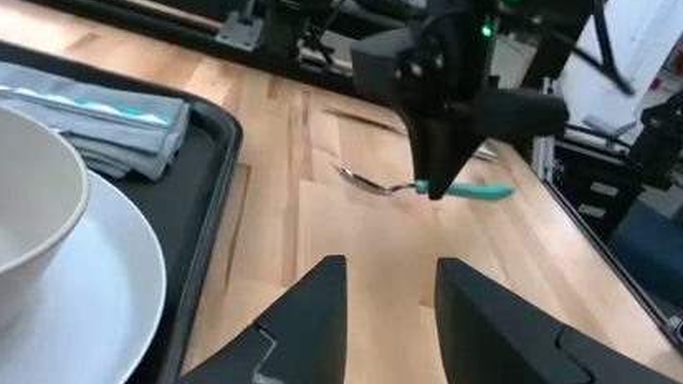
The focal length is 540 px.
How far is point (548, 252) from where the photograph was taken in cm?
52.5

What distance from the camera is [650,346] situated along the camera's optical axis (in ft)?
1.40

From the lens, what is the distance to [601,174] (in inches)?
33.32

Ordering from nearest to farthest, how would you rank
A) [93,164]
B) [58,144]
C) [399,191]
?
1. [58,144]
2. [93,164]
3. [399,191]

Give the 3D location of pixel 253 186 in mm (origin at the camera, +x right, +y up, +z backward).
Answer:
(-75, 5, -458)

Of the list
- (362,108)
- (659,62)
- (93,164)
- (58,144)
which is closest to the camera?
(58,144)

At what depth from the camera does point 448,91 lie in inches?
15.42

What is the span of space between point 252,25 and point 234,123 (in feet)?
1.22

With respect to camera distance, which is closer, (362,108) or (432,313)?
(432,313)

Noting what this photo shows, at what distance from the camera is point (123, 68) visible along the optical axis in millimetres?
594

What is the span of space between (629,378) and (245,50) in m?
0.73

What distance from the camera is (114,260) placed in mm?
286

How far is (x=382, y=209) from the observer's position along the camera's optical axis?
1.633 feet

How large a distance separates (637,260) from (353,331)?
1321mm

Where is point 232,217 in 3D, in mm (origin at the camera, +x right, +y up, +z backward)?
(-82, -19, -403)

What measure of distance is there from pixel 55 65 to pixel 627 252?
1.41 m

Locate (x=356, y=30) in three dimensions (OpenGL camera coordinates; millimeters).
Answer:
(29, 311, -1030)

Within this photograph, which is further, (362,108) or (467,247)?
(362,108)

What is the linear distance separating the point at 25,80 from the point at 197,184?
0.588 feet

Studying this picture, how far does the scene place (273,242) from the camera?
0.40 meters

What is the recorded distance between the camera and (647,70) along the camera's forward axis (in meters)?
3.68

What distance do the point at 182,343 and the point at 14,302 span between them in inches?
3.00
